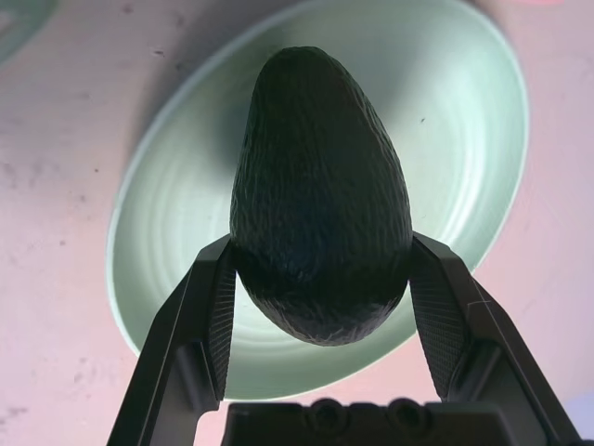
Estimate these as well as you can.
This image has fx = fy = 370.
I need to know: is the dark green avocado at 320,195 nearer the camera than point 478,235 is?
Options: Yes | No

Yes

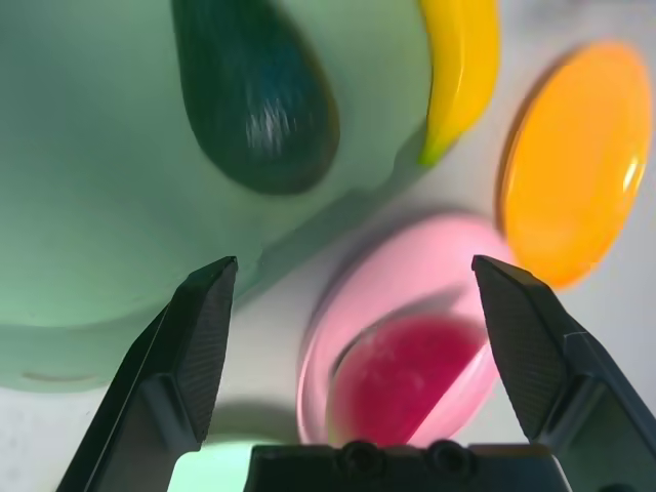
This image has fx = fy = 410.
I need to know: is point 477,317 nearer the camera than point 263,233 is?
Options: No | Yes

No

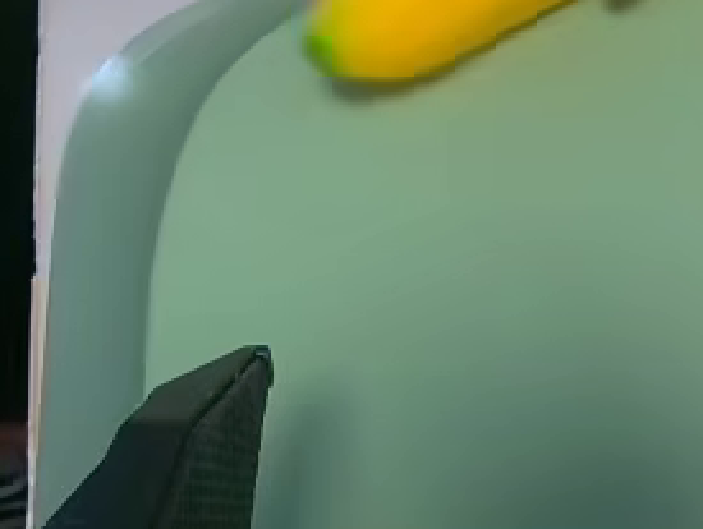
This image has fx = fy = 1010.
I need to know: is point 108,348 nearer the camera than point 341,481 is?
Options: No | Yes

No

